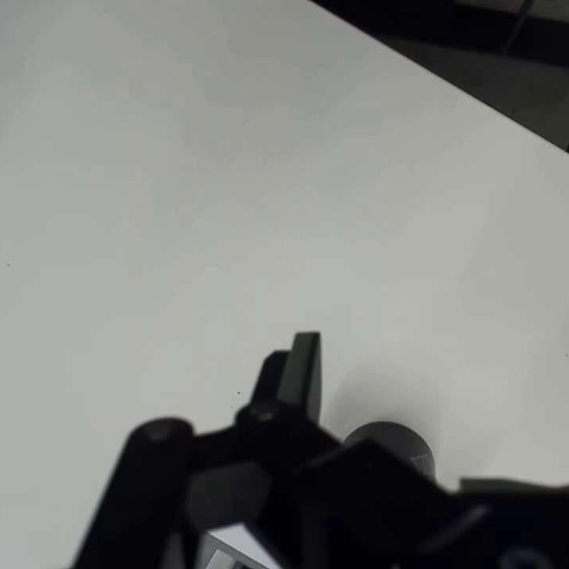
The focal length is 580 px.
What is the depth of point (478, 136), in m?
0.425
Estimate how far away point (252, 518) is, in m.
0.115
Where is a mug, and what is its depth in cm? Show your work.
Location: (403, 440)
Edge pixels: (357, 427), (433, 458)
Span in the image = sqrt((433 - 357)**2 + (458 - 427)**2) = 82 px
Physical span ~ 6.5 cm
Distance from the camera = focal length * physical span / span in the image = 580 * 6.5 / 82 = 46.0 cm
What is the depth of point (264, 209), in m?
0.449
